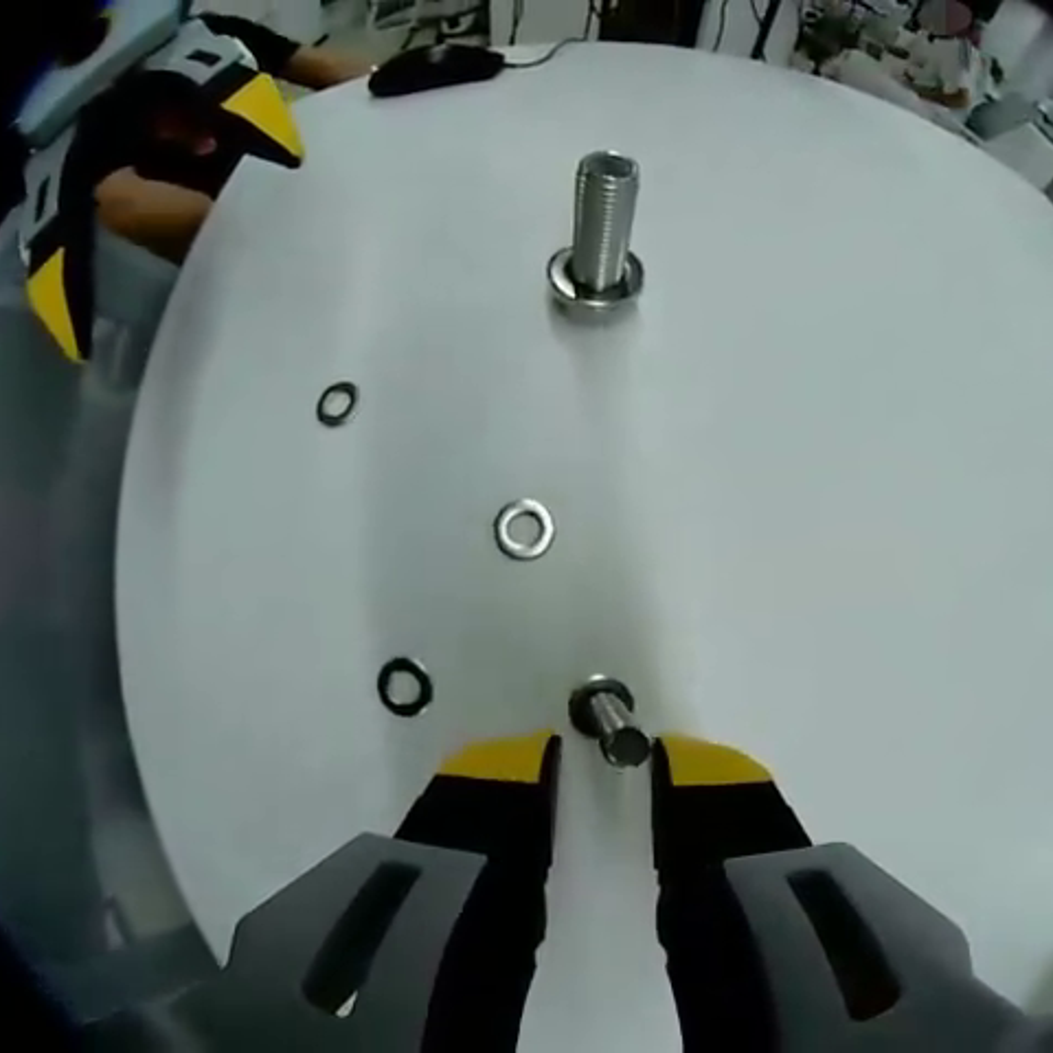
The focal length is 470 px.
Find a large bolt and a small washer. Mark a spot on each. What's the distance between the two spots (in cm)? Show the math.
Large bolt: pixel (595, 275), depth ≈ 14.6 cm
Small washer: pixel (521, 549), depth ≈ 14.6 cm
Offset in the image plane ≈ 9.9 cm
Depth offset = 14.6 - 14.6 = 0.0 cm
Straight-line distance = sqrt(offset in the image plane^2 + depth offset^2) = sqrt(9.9^2 + 0.0^2) = 9.9 cm
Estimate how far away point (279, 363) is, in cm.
15.8
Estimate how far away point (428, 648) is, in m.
0.138
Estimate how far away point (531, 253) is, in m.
0.174
